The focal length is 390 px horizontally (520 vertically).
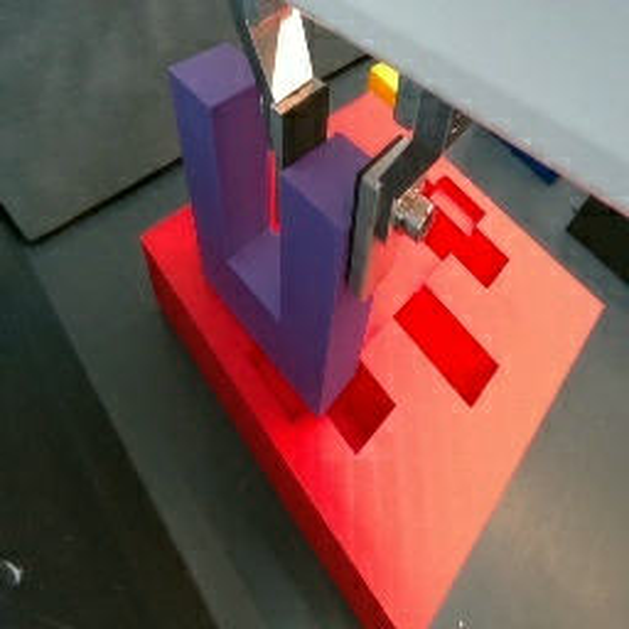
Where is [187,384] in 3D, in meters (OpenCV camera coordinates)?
(-0.082, 0.035, 0.263)

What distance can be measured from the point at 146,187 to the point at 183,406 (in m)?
0.165

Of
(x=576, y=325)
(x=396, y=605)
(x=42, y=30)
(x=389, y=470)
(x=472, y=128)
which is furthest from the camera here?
(x=472, y=128)

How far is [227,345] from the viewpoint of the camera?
220 millimetres

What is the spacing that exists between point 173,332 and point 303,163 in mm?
180

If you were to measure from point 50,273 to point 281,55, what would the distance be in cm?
25.2

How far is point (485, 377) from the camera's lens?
0.826 ft

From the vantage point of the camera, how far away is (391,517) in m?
0.191

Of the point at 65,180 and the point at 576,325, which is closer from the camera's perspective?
the point at 576,325

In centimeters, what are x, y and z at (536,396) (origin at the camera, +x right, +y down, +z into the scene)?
(13.9, 3.6, 23.2)

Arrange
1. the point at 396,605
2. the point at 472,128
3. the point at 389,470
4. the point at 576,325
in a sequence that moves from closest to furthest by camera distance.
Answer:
the point at 396,605
the point at 389,470
the point at 576,325
the point at 472,128

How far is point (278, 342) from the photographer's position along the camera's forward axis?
0.190 meters

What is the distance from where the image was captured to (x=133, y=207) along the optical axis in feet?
1.070

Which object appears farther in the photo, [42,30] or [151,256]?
[42,30]

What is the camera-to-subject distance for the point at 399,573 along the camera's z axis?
0.590ft

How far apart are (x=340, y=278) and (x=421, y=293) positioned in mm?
148

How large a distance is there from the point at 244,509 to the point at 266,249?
119 millimetres

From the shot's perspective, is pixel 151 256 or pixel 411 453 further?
pixel 151 256

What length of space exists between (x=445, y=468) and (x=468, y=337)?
0.073 metres

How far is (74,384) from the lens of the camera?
0.229m

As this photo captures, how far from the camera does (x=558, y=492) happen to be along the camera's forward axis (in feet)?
0.865

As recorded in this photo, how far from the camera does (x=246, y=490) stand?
0.238 metres

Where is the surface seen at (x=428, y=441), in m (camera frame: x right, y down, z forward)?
(0.067, 0.051, 0.211)
